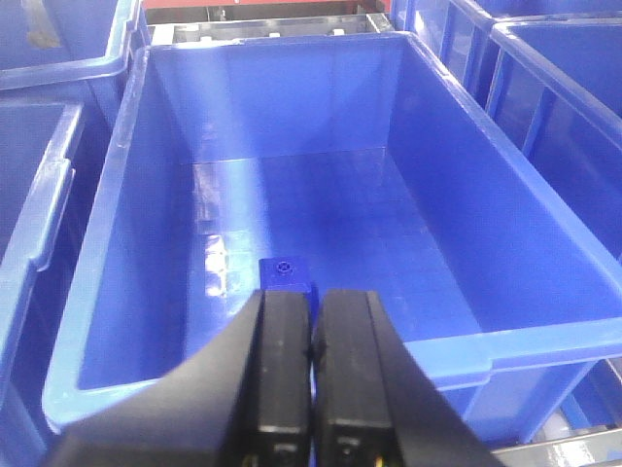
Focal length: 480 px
Input: Find the distance between the spot at pixel (548, 67) and the spot at pixel (236, 85). Use centimetres. Round it. Say it as you would aloud.
Output: Thirty-seven centimetres.
Input: Depth-wise, the spot at pixel (345, 118) or the spot at pixel (100, 363): which comes first?
Output: The spot at pixel (100, 363).
Input: Does the spot at pixel (548, 67) appear deeper in the image than the spot at pixel (499, 185)?
Output: Yes.
Input: What depth does the camera see the spot at pixel (536, 231) at? Use centimetres. Round it. Say it as you would aloud.
Output: Thirty-eight centimetres.
Input: How far away does the spot at pixel (236, 85) sit from the point where this was shot? Use centimetres. Round it. Say it as you would aloud.
Output: Sixty-three centimetres.
